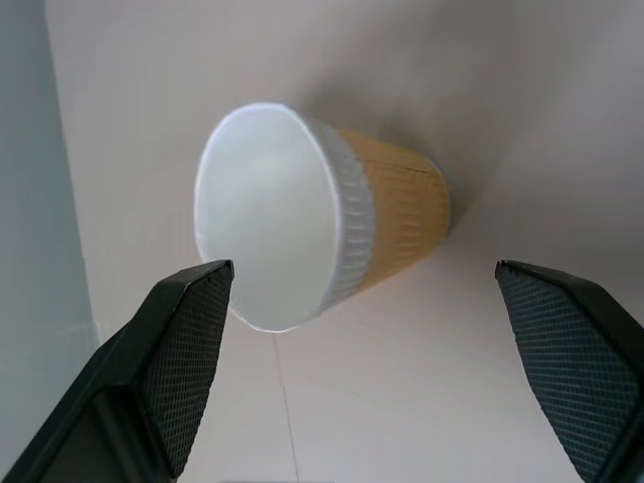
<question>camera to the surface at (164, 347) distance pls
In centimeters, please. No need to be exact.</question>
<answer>The depth is 6 cm.</answer>
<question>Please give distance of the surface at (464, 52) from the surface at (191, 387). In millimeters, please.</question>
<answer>I get 158 mm.</answer>
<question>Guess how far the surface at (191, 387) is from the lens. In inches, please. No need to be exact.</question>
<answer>Roughly 3 in from the viewpoint.</answer>
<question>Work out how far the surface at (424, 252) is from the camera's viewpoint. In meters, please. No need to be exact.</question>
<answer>Roughly 0.17 m.</answer>
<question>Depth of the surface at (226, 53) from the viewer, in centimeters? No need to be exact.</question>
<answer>27 cm.</answer>
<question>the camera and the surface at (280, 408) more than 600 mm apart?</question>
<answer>No</answer>
